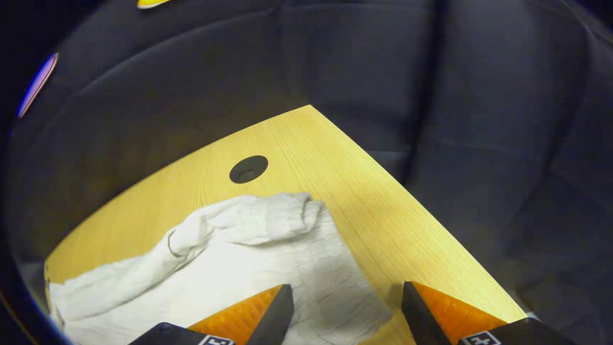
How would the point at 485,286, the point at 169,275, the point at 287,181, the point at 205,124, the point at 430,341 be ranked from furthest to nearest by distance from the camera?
the point at 205,124, the point at 287,181, the point at 169,275, the point at 485,286, the point at 430,341

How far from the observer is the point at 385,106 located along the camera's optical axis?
0.420 m

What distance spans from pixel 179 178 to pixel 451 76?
0.518 m

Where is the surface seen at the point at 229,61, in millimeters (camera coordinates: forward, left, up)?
(291, 122, 189)

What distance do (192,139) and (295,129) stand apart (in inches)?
7.61

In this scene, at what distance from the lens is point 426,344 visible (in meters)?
0.065

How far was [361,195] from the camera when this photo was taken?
0.220 meters

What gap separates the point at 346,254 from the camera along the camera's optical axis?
16.1cm

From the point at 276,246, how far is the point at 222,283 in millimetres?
60

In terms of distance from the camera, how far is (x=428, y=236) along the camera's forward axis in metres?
0.160

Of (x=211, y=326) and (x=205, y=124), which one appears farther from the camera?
(x=205, y=124)

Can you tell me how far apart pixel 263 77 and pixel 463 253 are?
1.229ft

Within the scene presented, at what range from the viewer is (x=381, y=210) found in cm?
19.9

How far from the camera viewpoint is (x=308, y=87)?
15.03 inches

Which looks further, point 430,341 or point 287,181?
point 287,181

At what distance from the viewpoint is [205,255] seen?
179mm

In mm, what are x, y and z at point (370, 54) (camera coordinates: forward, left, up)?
(333, -101, 236)

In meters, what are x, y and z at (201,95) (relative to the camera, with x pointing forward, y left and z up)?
(0.317, 0.171, 0.141)

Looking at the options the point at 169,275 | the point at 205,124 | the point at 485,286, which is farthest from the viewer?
the point at 205,124

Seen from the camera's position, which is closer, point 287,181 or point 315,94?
point 287,181

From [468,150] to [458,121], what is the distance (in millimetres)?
74

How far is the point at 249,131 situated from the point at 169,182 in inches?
6.96

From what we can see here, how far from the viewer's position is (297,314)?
0.411 feet
